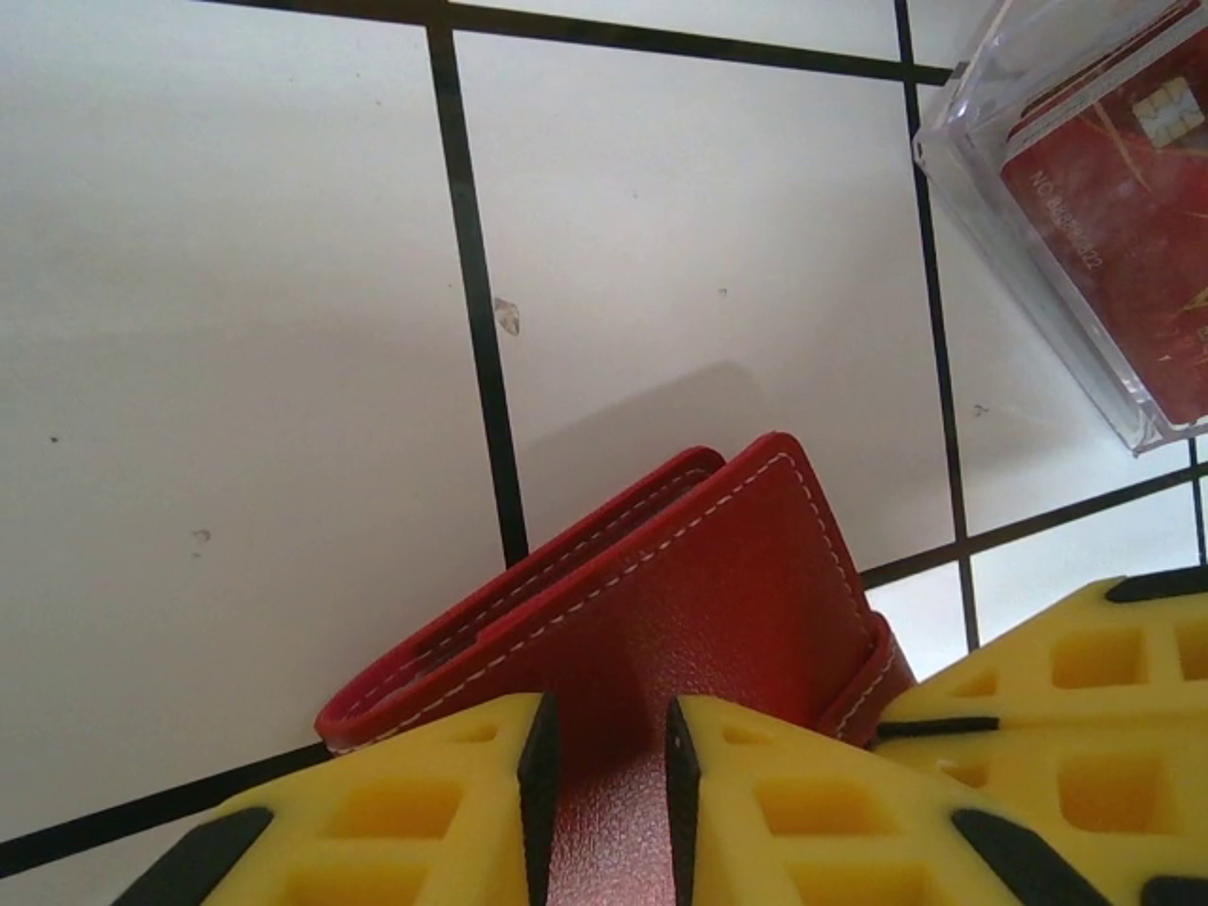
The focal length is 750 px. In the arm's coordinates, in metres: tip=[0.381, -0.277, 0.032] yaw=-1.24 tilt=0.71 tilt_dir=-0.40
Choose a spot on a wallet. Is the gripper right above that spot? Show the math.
Wallet: pixel (699, 586)
Where the gripper would land: (598, 721)
Gap right in the picture: about 0.014 m
Gap up in the picture: about 0.016 m
Picture right, in the arm's axes = (cos(yaw), sin(yaw)) = (cos(-1.24), sin(-1.24)) = (0.325, -0.946)
Picture up, in the arm's axes = (-sin(yaw), cos(yaw)) = (0.946, 0.325)
Move = gap right * picture right + gap up * picture up = 0.014 * (0.325, -0.946) + 0.016 * (0.946, 0.325) = (0.020, -0.008) m
New position = tip + move = (0.381, -0.277) + (0.020, -0.008) = (0.401, -0.285) m
Length of the move = sqrt(0.020^2 + (-0.008)^2) = 0.022 m
Lined up (within 0.02 m)? 0.022 >= 0.02, so no
